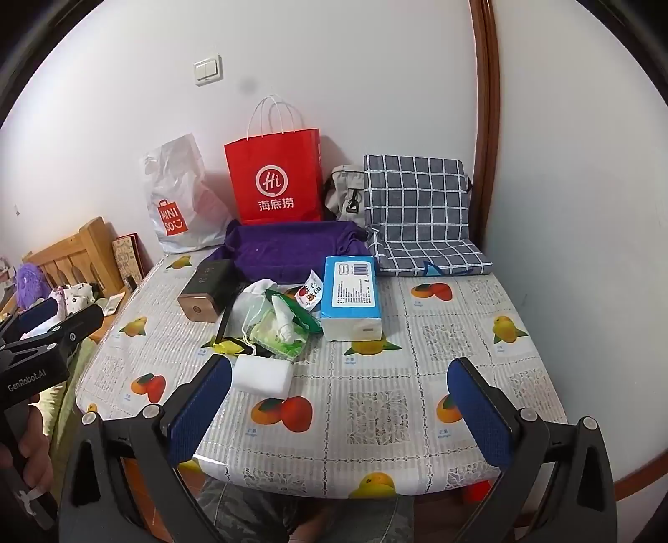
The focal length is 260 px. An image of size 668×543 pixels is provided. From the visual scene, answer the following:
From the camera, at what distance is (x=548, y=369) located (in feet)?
1.390

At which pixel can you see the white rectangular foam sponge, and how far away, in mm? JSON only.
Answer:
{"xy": [263, 374], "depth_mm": 323}

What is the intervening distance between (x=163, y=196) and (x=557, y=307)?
97.8 cm

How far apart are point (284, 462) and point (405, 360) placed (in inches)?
8.76

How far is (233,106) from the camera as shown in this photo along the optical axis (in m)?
0.569

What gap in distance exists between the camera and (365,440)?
27.1cm

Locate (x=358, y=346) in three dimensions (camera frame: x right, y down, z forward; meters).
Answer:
(0.030, 0.097, 0.390)

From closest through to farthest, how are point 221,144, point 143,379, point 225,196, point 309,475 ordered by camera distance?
point 309,475 < point 143,379 < point 221,144 < point 225,196

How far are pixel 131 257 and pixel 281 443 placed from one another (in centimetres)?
100.6

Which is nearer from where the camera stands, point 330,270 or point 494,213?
point 330,270

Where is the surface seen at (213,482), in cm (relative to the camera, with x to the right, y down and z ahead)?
(-17.0, 26.9, 24.1)

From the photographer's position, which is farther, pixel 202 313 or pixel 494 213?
pixel 494 213

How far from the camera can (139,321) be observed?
1.455 ft

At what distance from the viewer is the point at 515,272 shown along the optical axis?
1.923 ft

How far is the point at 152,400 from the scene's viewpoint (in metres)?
0.303

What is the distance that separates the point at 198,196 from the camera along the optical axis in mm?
558

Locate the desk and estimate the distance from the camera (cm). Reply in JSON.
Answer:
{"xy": [418, 422], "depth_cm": 28.3}

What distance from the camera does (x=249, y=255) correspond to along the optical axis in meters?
0.613

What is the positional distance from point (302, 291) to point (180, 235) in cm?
41.2
